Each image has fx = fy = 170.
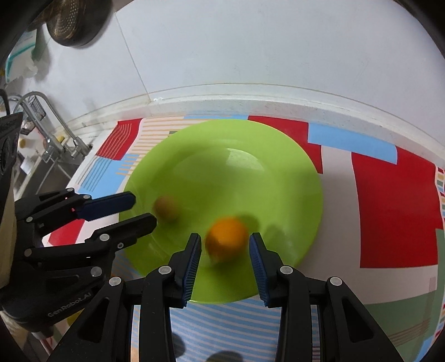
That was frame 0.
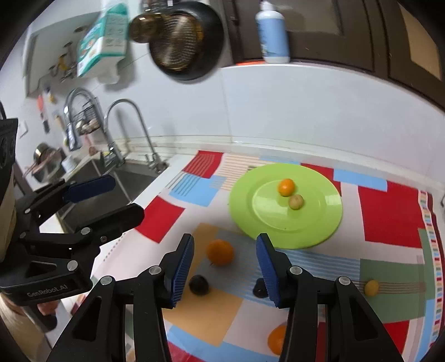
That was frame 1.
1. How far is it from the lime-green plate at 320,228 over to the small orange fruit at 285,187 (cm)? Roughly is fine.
Approximately 10 centimeters.
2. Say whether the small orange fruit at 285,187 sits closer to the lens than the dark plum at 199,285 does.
No.
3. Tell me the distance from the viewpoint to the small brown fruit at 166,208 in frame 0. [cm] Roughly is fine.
Approximately 16 centimeters.
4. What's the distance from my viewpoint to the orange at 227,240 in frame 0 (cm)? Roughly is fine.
Approximately 11 centimeters.
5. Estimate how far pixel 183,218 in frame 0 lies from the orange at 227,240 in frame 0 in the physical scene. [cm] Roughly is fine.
Approximately 7 centimeters.
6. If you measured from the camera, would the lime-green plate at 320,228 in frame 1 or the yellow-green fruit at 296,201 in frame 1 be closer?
The lime-green plate.
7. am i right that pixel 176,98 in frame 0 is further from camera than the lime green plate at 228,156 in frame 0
Yes.
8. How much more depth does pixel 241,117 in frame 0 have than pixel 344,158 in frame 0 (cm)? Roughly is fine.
Approximately 5 centimeters.
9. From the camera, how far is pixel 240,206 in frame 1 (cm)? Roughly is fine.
Approximately 31 centimeters.
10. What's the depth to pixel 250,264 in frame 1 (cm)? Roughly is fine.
Approximately 24 centimeters.
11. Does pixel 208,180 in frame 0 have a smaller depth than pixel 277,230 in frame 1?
Yes.
